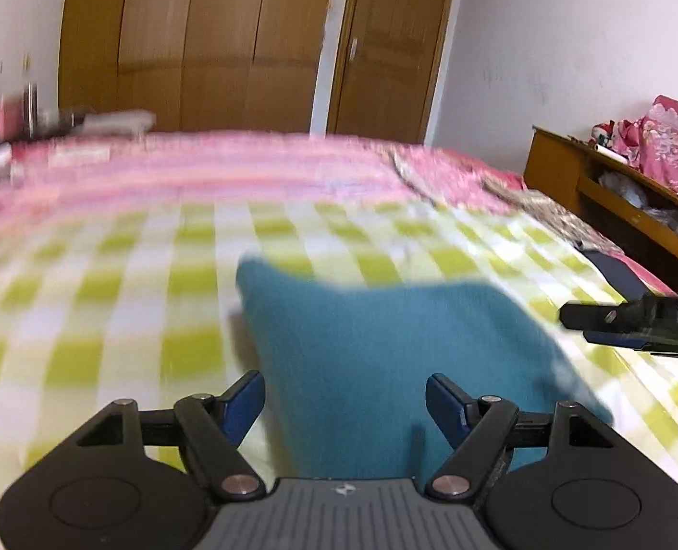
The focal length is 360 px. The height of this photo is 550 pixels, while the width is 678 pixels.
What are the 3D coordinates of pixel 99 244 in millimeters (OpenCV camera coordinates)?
(-329, -47, 414)

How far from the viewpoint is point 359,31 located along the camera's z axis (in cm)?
231.6

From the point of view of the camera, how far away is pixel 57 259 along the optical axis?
0.37 m

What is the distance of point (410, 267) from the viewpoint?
0.46 m

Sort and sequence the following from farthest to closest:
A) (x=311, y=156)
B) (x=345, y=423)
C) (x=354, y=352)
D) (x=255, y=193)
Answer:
(x=311, y=156) > (x=255, y=193) > (x=354, y=352) > (x=345, y=423)

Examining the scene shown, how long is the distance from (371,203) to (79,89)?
2085mm

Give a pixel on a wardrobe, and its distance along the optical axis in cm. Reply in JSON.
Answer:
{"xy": [198, 44], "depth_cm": 165.5}

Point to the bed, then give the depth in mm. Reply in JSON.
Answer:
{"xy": [198, 164], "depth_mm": 771}

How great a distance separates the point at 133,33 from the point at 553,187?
236.8 cm

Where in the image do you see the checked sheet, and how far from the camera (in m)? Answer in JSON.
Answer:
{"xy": [102, 298], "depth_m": 0.316}

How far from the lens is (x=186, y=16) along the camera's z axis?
5.013 feet

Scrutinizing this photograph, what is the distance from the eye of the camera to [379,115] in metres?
2.77

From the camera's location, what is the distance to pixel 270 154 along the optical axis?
35.22 inches

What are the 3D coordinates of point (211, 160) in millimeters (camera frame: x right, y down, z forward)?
(-313, -285, 814)

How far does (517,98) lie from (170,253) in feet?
7.99

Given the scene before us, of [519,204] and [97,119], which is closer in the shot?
[519,204]

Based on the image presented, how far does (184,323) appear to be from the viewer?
0.31 metres

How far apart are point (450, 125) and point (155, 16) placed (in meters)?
2.36

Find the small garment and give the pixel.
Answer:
[390,361]

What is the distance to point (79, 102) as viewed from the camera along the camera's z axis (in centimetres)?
155.3

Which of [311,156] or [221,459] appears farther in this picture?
[311,156]
